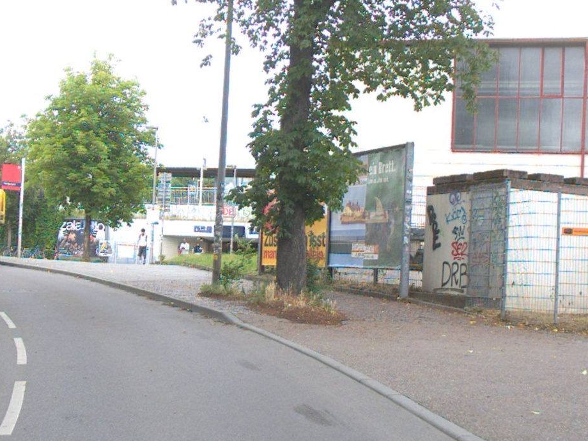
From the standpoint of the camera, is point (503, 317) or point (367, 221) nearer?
point (503, 317)

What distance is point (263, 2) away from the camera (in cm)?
1802

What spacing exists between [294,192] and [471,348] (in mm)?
6158

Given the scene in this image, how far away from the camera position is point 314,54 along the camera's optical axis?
19751mm

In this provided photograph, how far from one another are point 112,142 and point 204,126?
59.2 ft

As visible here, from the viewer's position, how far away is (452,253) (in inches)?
886

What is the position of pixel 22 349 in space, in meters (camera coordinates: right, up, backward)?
(-3.70, -1.68, -13.80)

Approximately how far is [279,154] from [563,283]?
6.24 m

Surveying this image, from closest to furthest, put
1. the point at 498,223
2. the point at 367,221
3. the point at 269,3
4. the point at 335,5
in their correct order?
the point at 269,3
the point at 335,5
the point at 498,223
the point at 367,221

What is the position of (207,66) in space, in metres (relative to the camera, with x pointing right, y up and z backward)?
(-1.78, 3.00, -21.11)

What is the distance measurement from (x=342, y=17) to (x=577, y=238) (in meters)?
6.67

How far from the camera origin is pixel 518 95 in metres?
41.4

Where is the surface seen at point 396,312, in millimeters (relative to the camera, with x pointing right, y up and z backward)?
(1930, -1661, -19728)

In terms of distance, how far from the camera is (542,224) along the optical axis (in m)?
21.1

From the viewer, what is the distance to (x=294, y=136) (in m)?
19.2

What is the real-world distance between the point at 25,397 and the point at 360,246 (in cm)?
1540

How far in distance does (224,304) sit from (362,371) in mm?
8654

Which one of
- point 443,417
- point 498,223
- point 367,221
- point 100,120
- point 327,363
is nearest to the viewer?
point 443,417

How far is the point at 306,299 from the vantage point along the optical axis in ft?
63.1

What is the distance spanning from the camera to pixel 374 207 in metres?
24.1

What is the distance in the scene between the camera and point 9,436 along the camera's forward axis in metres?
7.89

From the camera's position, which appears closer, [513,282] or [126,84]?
[513,282]

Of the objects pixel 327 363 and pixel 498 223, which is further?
pixel 498 223
